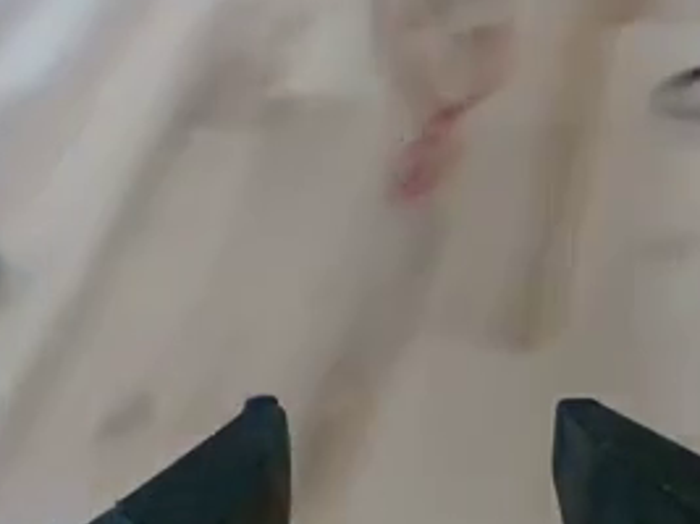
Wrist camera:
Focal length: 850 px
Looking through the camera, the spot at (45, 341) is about 0.307 meters away.
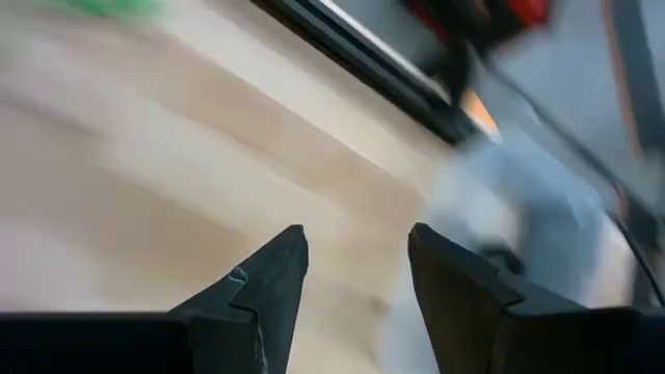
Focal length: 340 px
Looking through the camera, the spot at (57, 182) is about 0.175 meters away.
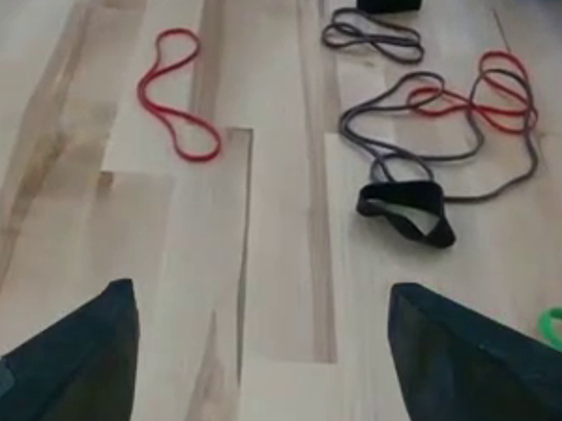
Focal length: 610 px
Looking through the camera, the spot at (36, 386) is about 0.066 meters away.
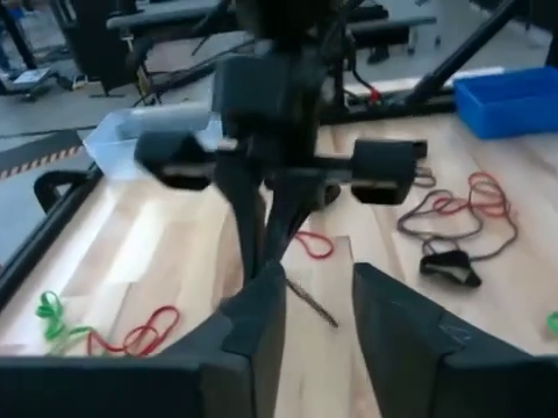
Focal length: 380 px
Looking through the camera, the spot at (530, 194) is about 0.421 meters away.
